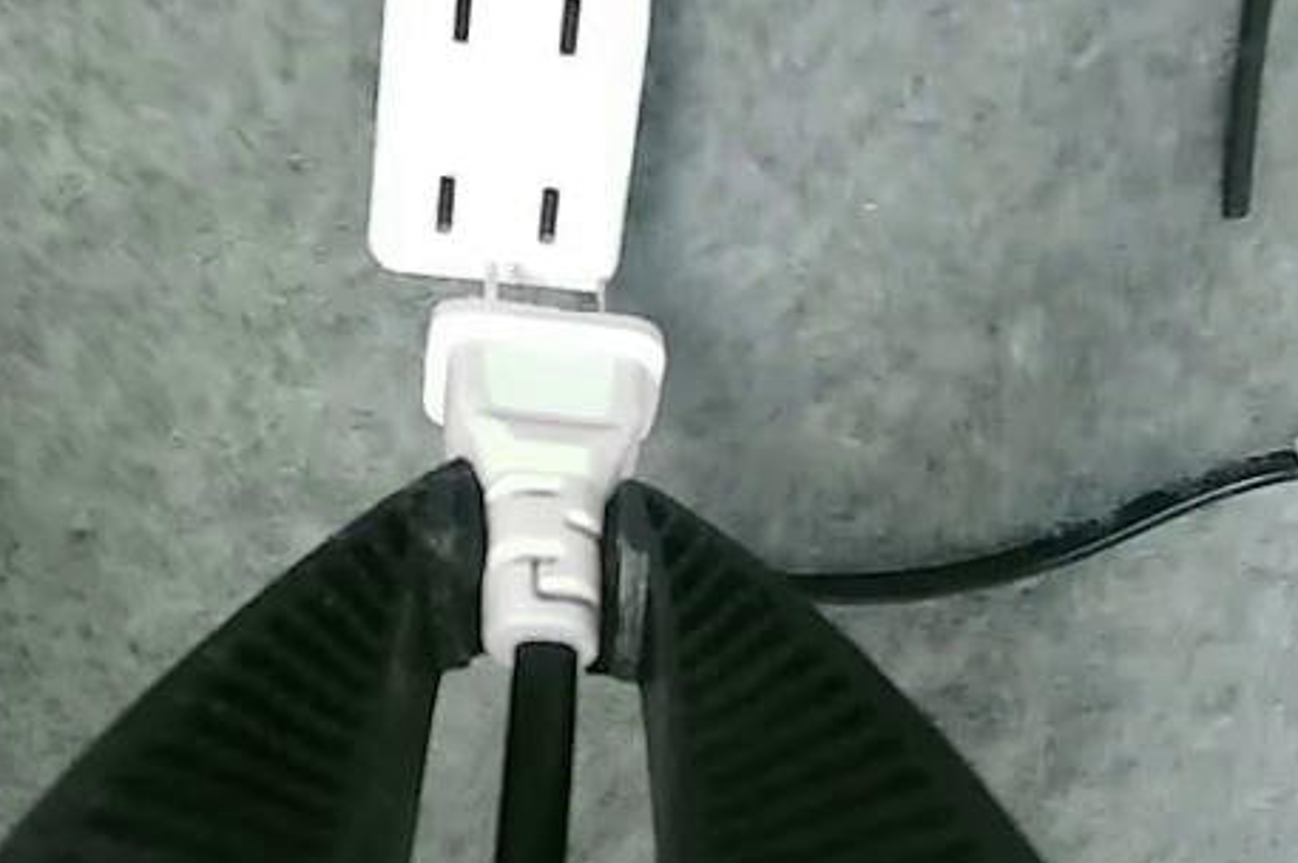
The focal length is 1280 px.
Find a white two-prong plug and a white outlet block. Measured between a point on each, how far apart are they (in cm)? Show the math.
White two-prong plug: at (541, 404), depth: about 13.6 cm
White outlet block: at (512, 55), depth: about 14.2 cm
Offset across the image: about 3.9 cm
Depth offset = 14.2 - 13.6 = 0.6 cm
Distance = sqrt(offset across the image^2 + depth offset^2) = sqrt(3.9^2 + 0.6^2) = 3.9 cm
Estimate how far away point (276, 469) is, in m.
0.190
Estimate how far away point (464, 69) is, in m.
0.143
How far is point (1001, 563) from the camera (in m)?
0.199
